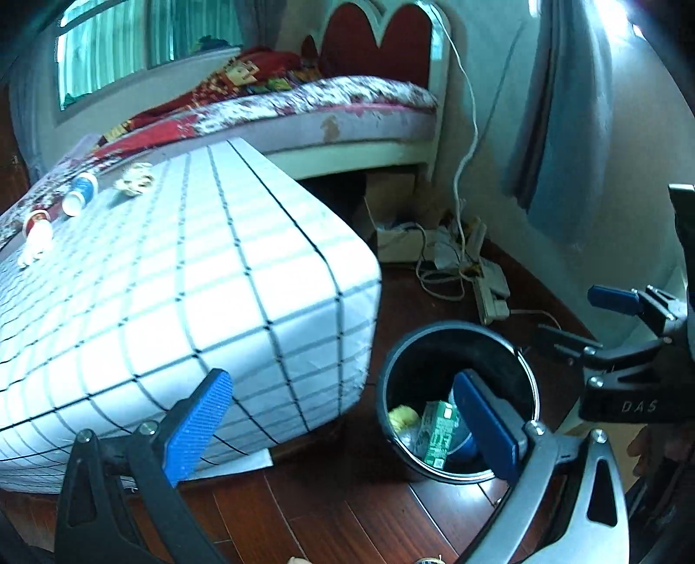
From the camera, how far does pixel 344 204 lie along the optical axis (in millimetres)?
1040

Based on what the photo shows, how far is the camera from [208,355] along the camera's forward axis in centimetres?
13.6

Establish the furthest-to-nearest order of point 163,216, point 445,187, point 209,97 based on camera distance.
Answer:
point 209,97, point 445,187, point 163,216

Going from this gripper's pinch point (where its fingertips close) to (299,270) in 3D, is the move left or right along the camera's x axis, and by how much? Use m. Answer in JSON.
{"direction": "left", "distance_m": 0.024}

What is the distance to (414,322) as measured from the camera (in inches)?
26.79

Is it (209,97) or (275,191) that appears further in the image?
(209,97)

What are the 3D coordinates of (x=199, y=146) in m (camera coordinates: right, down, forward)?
(-0.337, -0.359, 0.501)

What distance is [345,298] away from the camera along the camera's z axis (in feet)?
0.54

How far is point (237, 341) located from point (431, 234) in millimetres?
764

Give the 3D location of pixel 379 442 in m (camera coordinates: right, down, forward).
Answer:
(0.079, 0.290, 0.466)

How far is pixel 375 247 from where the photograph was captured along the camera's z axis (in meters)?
0.81

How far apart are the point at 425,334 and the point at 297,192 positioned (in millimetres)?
258

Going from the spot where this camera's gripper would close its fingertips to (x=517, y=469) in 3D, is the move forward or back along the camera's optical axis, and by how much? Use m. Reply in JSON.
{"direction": "back", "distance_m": 0.080}

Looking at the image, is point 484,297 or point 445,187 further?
point 445,187

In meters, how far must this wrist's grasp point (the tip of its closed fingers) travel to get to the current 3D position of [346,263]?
0.07

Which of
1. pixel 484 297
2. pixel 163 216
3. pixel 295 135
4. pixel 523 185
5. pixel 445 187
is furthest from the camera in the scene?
pixel 445 187

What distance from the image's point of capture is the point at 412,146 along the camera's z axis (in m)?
0.81

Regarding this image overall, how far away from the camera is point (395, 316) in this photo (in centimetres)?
69.6

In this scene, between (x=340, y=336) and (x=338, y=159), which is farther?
(x=338, y=159)

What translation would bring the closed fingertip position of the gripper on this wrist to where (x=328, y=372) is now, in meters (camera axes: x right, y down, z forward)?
(-0.009, 0.029, 0.087)

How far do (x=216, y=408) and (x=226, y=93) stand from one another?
155.0 centimetres

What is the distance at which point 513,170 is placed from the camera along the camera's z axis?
19.84 inches

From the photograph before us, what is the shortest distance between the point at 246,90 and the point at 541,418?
1770mm

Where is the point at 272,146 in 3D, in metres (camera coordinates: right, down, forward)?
(-0.175, -0.391, 0.600)

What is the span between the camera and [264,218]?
0.20 m

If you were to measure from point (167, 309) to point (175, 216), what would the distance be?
0.14 meters

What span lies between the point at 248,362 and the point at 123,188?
359 mm
